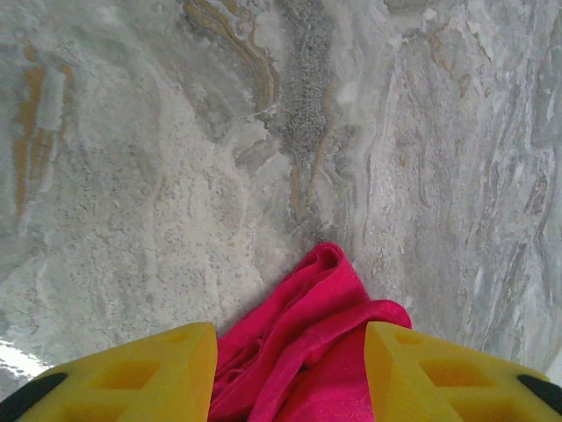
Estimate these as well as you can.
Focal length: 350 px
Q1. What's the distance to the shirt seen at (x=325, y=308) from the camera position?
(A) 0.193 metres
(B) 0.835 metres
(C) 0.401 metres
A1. (A) 0.193 metres

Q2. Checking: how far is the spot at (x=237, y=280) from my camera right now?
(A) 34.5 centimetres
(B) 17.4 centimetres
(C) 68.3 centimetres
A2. (B) 17.4 centimetres

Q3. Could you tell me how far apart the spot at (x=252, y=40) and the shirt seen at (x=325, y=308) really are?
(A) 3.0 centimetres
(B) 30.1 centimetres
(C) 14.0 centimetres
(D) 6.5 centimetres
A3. (C) 14.0 centimetres

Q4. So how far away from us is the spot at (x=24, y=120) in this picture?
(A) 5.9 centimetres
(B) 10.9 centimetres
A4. (B) 10.9 centimetres

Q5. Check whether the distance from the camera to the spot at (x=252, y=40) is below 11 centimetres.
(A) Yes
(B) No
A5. (B) No

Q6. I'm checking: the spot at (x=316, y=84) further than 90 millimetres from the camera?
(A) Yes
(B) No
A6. (A) Yes

